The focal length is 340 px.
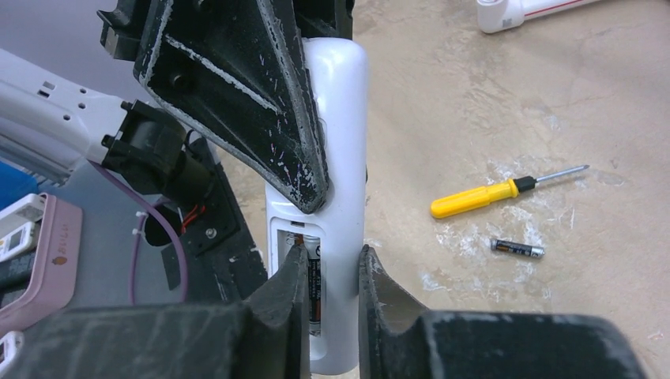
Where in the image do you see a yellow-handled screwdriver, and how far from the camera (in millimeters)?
[474, 197], 328 millimeters

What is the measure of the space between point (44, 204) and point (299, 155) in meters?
0.604

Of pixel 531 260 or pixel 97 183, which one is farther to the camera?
pixel 97 183

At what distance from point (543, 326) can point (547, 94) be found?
0.414 m

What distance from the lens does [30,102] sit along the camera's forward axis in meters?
0.319

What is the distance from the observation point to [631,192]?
297 mm

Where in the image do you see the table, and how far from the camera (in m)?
(569,118), 0.349 m

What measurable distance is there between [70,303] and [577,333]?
62.2cm

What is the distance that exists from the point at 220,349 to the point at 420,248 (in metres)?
0.326

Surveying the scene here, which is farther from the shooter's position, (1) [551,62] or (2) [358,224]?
(1) [551,62]

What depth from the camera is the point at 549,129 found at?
351mm

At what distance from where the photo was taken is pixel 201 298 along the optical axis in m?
0.405

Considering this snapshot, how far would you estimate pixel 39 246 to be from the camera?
18.68 inches

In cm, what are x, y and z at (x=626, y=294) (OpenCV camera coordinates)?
(22.4, 7.8, 26.5)

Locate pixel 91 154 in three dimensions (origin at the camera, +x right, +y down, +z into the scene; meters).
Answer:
(-0.261, -0.042, 0.355)

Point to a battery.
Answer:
(314, 272)

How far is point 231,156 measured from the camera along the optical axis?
505 millimetres

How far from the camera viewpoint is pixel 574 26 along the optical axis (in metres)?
0.399

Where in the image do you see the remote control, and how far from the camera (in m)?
[342,118], 0.122 m

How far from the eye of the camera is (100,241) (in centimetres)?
52.1

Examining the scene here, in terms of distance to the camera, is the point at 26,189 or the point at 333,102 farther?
the point at 26,189
